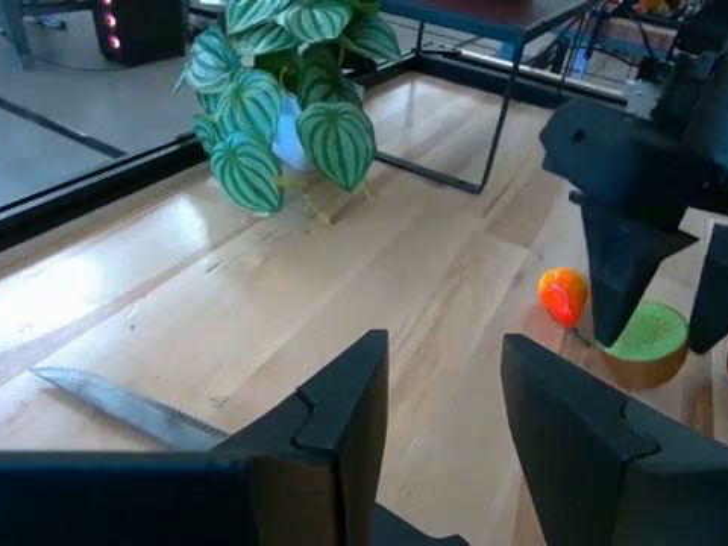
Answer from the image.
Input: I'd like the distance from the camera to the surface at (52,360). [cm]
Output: Somewhere near 25 centimetres.
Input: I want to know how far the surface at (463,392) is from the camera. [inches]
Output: It's roughly 10 inches from the lens.
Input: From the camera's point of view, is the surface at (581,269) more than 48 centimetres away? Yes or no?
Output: no
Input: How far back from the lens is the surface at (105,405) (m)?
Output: Close to 0.23 metres.
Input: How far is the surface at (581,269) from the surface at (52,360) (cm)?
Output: The distance is about 34 centimetres.
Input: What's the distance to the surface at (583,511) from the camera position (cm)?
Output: It's roughly 7 centimetres from the lens.
